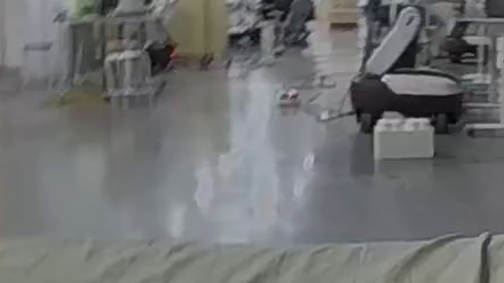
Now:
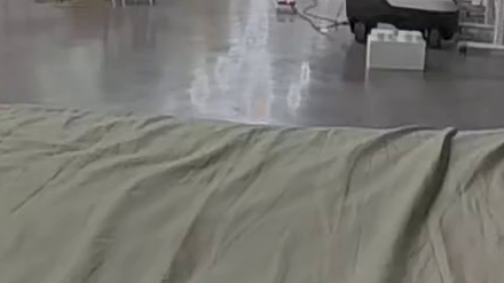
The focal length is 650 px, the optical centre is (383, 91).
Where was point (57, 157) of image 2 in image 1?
out of view
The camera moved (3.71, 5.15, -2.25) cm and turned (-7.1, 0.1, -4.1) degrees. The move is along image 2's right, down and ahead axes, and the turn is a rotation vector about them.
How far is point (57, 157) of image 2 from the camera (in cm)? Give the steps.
In image 1: out of view, so can't triangulate
Depth ≈ 80.6 cm
